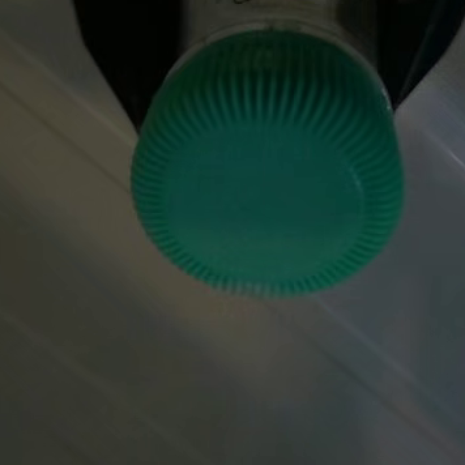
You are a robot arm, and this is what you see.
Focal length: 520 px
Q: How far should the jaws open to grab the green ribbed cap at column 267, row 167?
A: Approximately 0.034 m
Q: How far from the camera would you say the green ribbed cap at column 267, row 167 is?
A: Approximately 0.064 m
